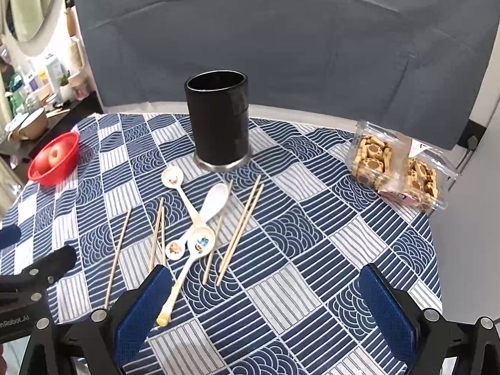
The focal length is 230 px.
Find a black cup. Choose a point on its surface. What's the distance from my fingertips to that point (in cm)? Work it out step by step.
Where the fingertips would meet: pixel (263, 265), depth ~ 12.9 cm
Black cup: pixel (217, 96), depth ~ 31.3 cm
Forward = object depth - fingertip depth = 31.3 - 12.9 = 18.4 cm
Right of the fingertips ~ -6.6 cm
Down from the fingertips ~ -19.2 cm
Total distance = sqrt(forward**2 + right**2 + down**2) = sqrt(18.4**2 + (-6.6)**2 + (-19.2)**2) = 27.4 cm
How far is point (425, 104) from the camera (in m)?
0.430
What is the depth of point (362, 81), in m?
0.446
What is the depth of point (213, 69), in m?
0.510
